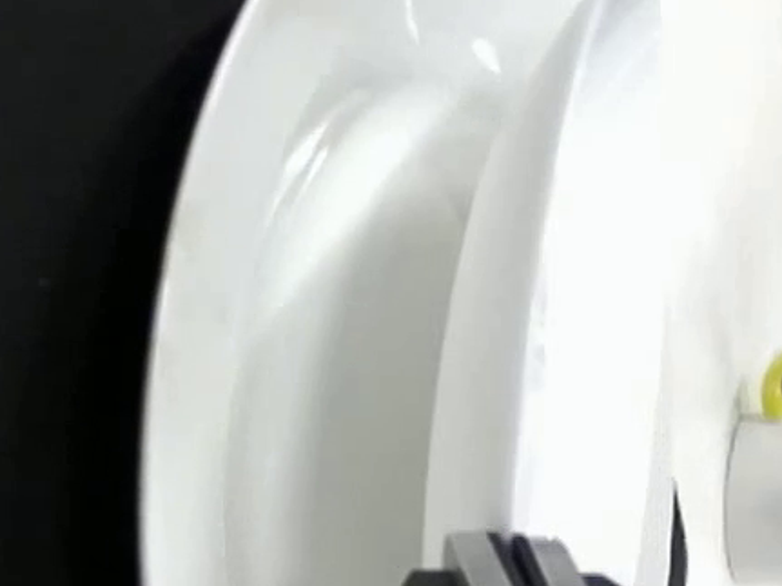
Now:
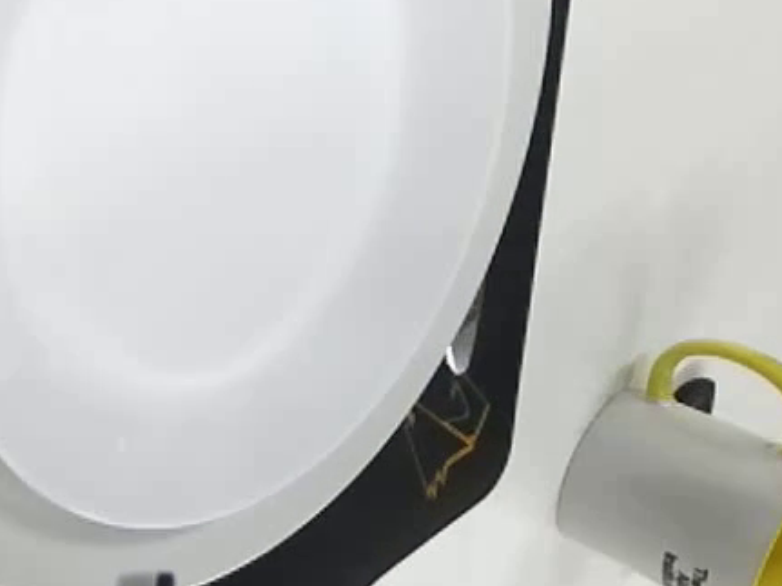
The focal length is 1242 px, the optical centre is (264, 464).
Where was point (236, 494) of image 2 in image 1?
out of view
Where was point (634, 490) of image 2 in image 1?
out of view
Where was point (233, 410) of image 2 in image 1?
out of view
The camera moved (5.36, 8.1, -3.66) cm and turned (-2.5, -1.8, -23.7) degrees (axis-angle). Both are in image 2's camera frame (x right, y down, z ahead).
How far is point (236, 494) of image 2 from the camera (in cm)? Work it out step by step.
Same point in image 1: out of view, so can't triangulate
Depth by eye ≈ 34.8 cm
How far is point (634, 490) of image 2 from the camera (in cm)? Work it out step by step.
Same point in image 1: out of view, so can't triangulate
Depth by eye ≈ 55.4 cm
